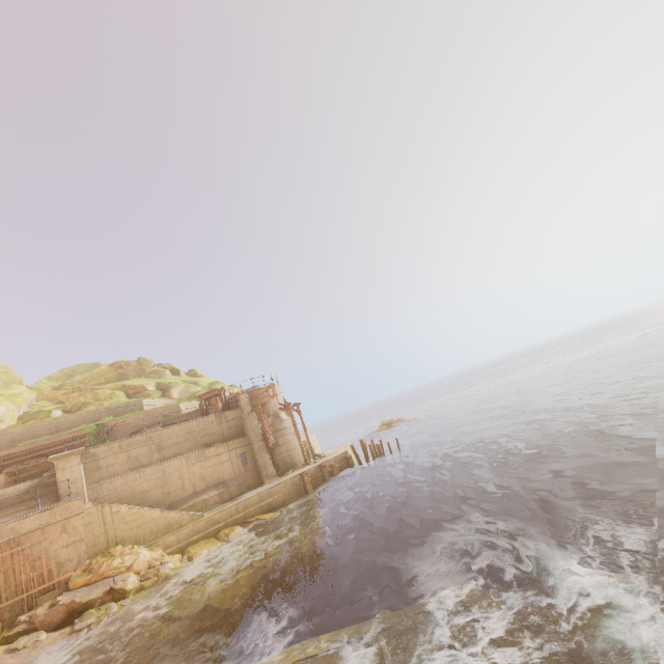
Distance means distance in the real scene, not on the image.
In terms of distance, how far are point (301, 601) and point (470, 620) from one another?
663 centimetres

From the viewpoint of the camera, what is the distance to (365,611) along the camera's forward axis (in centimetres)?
952

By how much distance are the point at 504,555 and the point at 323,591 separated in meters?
6.11

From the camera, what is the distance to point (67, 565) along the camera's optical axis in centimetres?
1520

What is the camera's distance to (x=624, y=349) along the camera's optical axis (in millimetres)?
51406

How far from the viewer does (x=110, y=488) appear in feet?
63.2

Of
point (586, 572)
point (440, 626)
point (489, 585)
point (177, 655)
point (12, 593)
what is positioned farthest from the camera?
point (12, 593)

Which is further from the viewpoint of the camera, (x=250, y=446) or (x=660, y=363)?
(x=660, y=363)

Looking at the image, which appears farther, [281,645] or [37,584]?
[37,584]

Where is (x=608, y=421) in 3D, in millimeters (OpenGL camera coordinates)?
(15667, -5085, -18812)

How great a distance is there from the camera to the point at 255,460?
2459 cm

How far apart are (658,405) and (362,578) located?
1919 cm

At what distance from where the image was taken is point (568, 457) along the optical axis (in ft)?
51.6

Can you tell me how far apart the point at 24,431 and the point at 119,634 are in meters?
20.4

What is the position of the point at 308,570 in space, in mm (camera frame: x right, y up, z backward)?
(-903, -9211, -12844)

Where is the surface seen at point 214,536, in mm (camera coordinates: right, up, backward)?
(-6706, -11669, -18906)

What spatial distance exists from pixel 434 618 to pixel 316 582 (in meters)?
6.41

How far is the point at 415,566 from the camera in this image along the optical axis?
35.9 ft

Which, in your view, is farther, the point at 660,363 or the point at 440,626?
the point at 660,363

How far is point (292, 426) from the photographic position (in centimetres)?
2784

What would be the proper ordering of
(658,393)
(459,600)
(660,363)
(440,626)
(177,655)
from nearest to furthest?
(440,626)
(459,600)
(177,655)
(658,393)
(660,363)

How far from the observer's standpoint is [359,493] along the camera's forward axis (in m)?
22.5

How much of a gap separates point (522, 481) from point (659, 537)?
21.7ft
